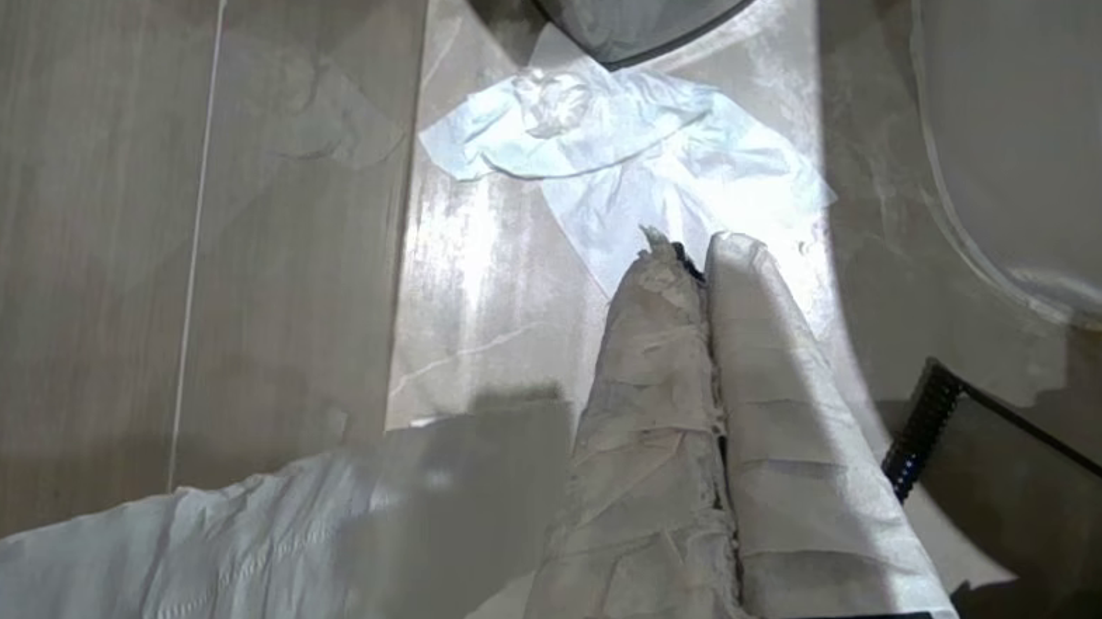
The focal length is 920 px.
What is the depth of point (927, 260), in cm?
63.4
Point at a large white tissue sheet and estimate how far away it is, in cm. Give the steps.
Location: (645, 150)
Endpoints: (571, 243), (691, 82)
Span in pixels = √((691 - 571)² + (243 - 82)²) = 201 px
Actual span ≈ 13.6 cm
Depth = focal length · actual span / span in pixels = 920 · 13.6 / 201 = 62.2 cm
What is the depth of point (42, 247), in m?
0.274
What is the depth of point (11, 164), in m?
0.257
